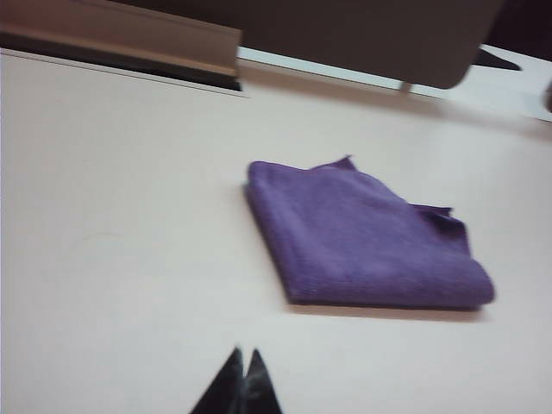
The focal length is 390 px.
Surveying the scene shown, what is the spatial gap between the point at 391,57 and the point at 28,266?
615mm

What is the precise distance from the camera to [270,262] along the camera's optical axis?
0.963ft

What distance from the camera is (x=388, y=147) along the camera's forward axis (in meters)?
0.513

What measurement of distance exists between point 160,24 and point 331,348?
506 millimetres

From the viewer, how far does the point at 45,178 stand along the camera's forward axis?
12.01 inches

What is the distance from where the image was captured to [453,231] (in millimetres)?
366

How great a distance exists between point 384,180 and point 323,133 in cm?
10.8

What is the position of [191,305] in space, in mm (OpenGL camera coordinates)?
(-57, -61, -247)

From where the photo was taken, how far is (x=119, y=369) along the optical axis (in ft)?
0.671

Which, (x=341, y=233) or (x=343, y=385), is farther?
(x=341, y=233)

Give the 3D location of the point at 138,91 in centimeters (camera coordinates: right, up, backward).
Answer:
(-17.0, 13.7, -46.3)

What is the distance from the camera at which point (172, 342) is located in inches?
8.80

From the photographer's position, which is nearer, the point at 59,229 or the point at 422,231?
the point at 59,229

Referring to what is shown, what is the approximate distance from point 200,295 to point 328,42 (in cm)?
51.3

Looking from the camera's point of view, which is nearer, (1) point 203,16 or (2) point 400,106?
(1) point 203,16

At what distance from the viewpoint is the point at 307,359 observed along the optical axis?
9.31 inches

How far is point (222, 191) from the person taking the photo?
1.145 ft
